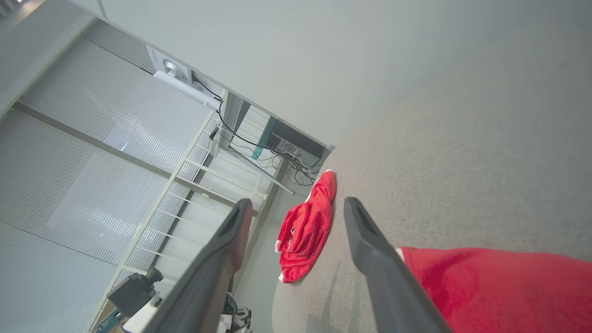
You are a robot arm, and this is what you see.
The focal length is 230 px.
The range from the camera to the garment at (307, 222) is 41.3 cm.
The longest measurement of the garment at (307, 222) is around 24.1 cm.
